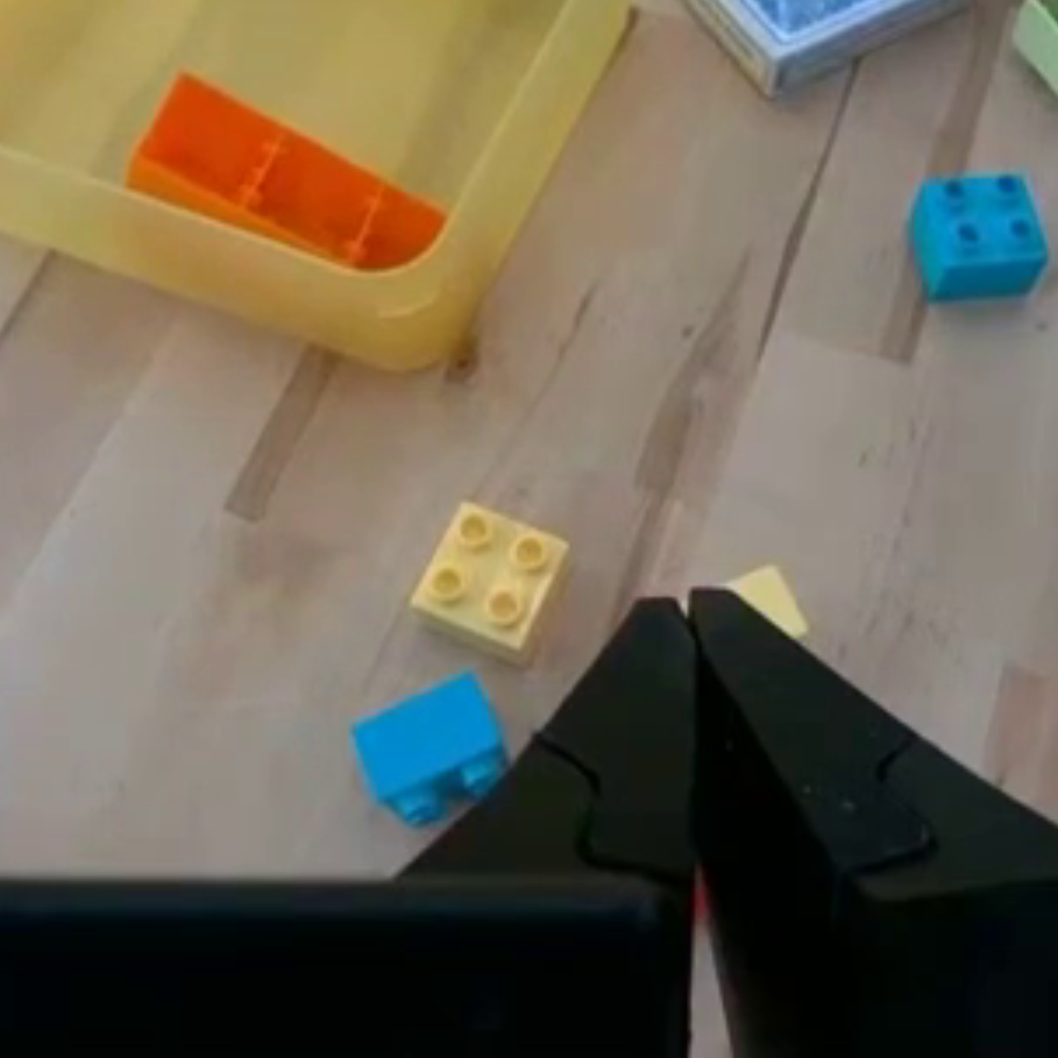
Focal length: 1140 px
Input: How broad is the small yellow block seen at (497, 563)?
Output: 3.2 centimetres
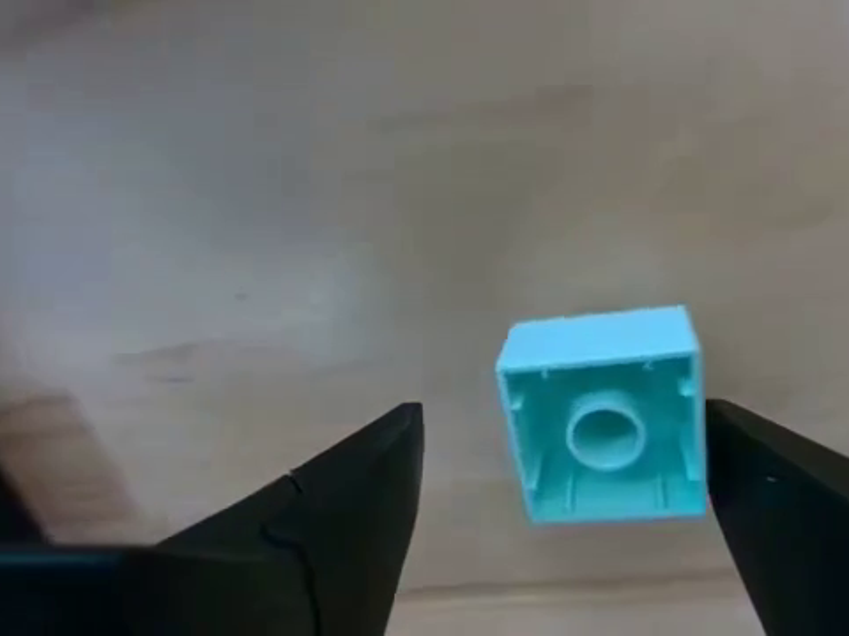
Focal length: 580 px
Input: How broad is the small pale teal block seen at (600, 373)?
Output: 3.1 centimetres
